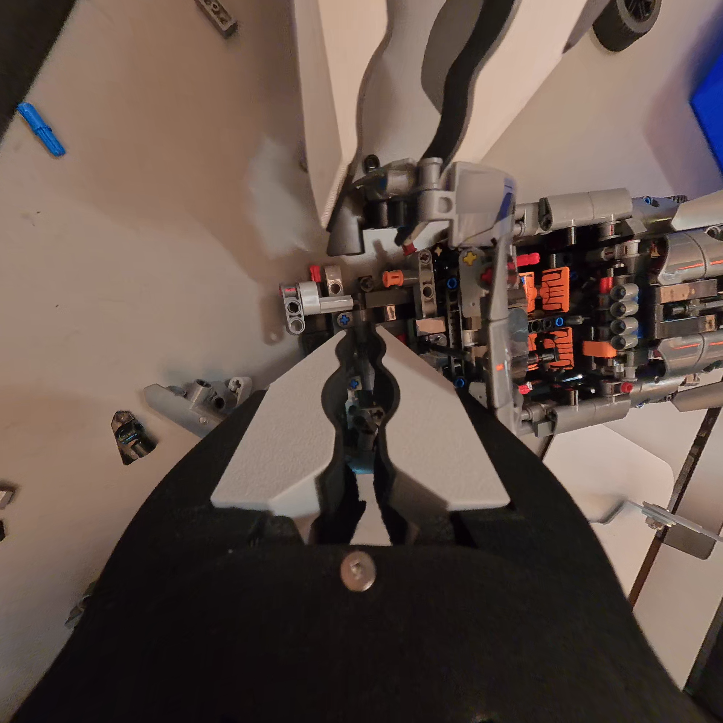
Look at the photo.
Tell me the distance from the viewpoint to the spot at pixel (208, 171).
136mm
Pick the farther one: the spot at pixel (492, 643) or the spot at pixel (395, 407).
the spot at pixel (395, 407)
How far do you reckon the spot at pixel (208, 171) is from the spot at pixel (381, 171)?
91mm
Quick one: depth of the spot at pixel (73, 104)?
118mm
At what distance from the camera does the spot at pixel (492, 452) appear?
75mm
